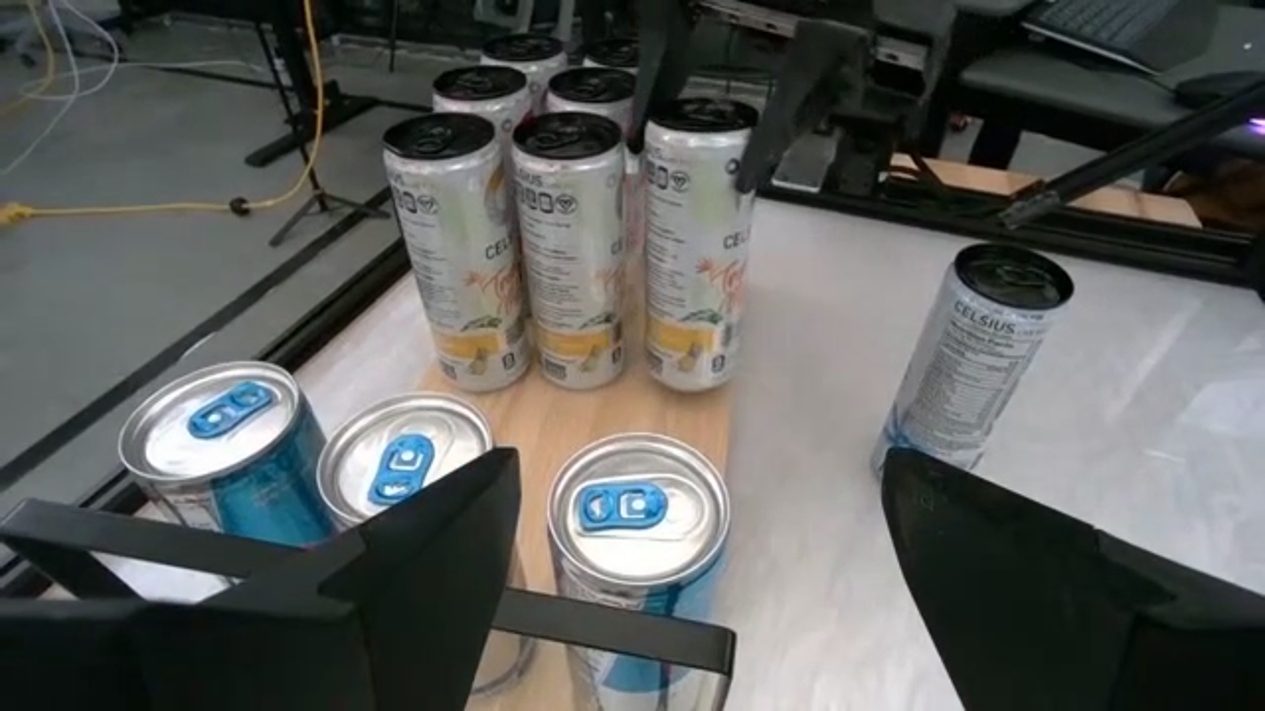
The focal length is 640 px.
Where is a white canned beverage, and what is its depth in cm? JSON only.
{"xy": [445, 168], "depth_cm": 29.2}
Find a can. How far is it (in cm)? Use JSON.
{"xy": [1003, 295], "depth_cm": 29.4}
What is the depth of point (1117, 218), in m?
0.617
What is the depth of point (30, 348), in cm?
173.3
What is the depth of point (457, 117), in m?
0.321
